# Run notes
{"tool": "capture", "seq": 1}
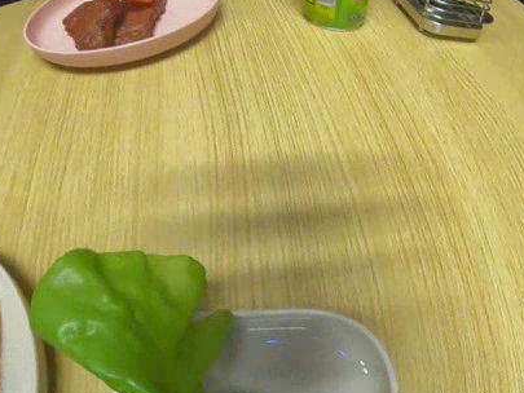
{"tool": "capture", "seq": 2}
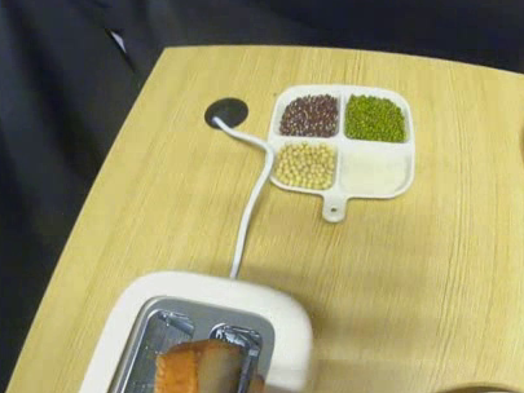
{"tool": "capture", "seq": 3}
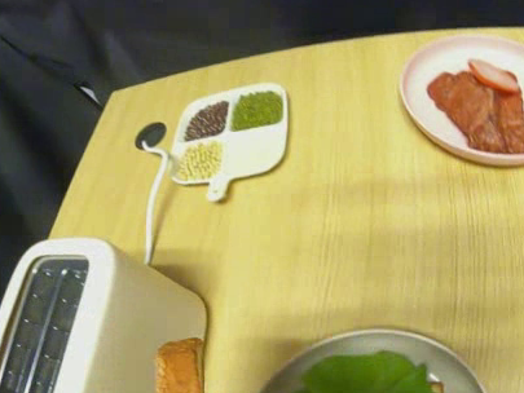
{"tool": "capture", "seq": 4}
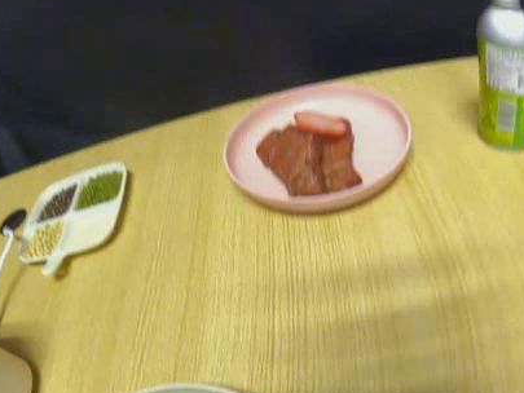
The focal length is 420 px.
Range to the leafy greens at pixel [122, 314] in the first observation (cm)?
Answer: 13.3
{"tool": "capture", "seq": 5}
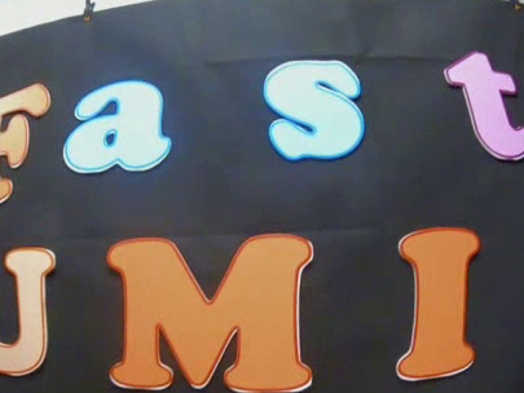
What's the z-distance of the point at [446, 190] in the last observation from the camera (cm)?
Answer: 81.3
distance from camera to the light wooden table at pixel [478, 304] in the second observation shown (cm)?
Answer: 35.2
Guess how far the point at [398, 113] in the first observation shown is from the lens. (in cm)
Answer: 31.1
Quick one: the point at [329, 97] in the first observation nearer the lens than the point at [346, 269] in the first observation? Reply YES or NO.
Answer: NO
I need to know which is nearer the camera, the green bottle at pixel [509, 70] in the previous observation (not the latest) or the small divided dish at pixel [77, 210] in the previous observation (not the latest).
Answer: green bottle
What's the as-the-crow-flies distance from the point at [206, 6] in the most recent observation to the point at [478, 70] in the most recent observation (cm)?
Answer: 70.7
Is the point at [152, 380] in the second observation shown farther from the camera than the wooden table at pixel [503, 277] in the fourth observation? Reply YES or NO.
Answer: NO
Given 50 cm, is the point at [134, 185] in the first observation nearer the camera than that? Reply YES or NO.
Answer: YES
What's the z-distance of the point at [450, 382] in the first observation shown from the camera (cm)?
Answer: 19.0
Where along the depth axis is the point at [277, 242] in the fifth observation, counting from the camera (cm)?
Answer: 77.0
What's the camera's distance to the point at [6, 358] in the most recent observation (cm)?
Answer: 73.3
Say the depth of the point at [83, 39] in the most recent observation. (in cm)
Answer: 100.3
